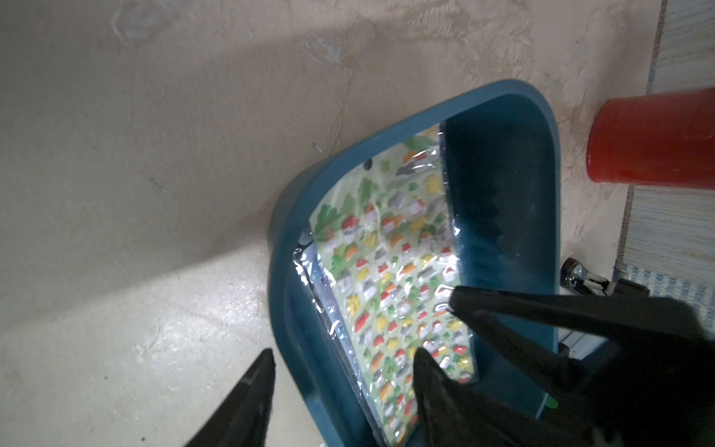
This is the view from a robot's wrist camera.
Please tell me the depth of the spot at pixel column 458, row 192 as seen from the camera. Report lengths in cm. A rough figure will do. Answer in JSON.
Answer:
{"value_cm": 18}
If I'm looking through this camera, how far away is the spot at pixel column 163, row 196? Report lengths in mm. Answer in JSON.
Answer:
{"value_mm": 115}
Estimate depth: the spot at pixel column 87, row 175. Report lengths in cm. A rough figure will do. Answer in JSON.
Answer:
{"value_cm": 10}
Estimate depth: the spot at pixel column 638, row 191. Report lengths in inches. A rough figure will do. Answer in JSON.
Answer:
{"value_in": 15}
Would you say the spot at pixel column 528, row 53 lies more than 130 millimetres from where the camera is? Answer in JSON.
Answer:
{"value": true}
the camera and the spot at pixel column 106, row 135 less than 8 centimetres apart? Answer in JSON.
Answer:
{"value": false}
